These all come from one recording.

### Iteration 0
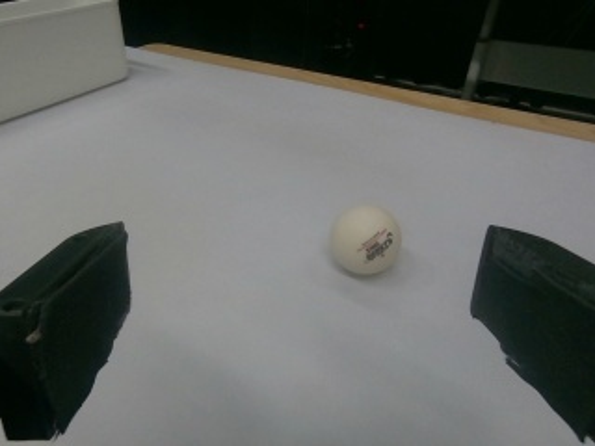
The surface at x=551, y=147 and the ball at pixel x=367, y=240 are 257 millimetres apart.

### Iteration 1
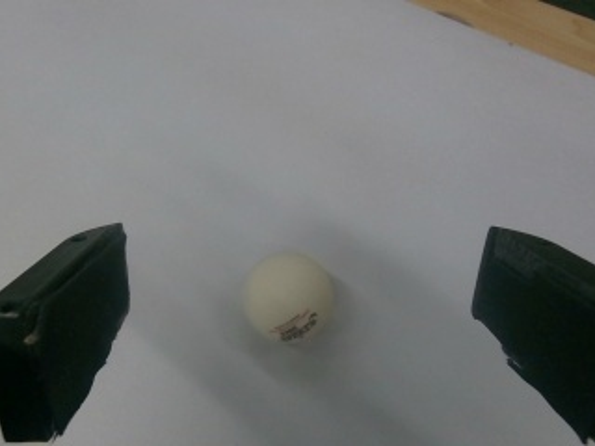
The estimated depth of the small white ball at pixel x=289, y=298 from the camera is 165 millimetres.
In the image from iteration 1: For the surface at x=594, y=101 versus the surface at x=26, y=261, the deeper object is the surface at x=594, y=101.
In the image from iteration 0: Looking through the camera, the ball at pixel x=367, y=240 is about 220 millimetres away.

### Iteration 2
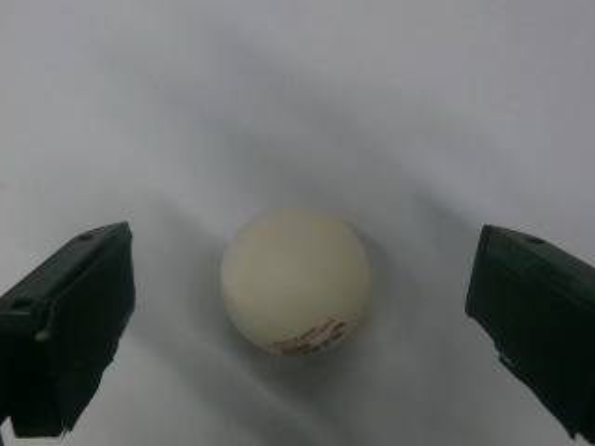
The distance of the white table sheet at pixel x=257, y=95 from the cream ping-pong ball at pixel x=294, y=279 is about 77 millimetres.

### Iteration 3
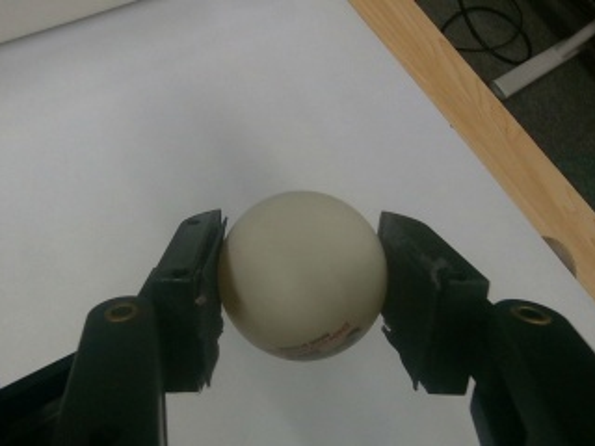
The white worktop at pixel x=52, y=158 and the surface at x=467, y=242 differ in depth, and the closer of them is the white worktop at pixel x=52, y=158.
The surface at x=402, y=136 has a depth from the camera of 350 millimetres.

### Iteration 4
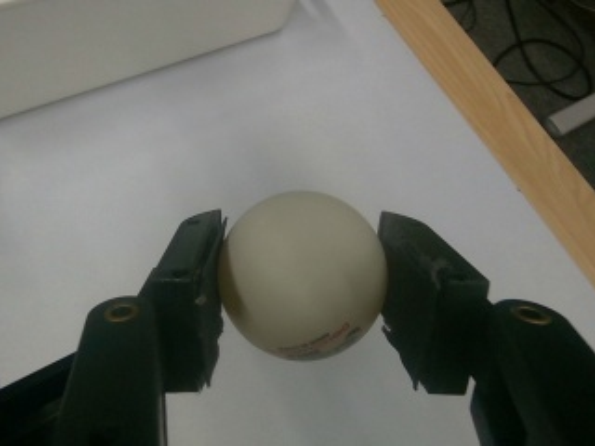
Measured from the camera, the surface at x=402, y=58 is 375 millimetres away.
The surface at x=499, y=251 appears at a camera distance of 334 millimetres.
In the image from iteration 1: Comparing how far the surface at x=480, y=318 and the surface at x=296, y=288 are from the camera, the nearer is the surface at x=480, y=318.
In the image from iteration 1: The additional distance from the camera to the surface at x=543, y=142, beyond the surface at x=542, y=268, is 191 millimetres.
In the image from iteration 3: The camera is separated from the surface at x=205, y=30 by 319 millimetres.
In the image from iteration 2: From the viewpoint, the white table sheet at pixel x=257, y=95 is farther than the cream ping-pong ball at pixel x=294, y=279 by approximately 48 millimetres.
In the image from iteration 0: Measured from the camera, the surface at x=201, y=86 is 491 millimetres away.
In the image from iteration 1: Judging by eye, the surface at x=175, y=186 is 226 millimetres from the camera.
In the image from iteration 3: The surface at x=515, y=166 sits 410 millimetres from the camera.
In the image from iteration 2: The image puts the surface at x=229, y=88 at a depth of 142 millimetres.
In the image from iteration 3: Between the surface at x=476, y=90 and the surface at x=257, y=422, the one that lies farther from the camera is the surface at x=476, y=90.
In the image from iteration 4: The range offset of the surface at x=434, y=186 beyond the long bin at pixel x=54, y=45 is 116 millimetres.
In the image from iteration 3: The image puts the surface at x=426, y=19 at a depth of 436 millimetres.
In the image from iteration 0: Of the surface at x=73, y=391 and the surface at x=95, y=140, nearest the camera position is the surface at x=73, y=391.
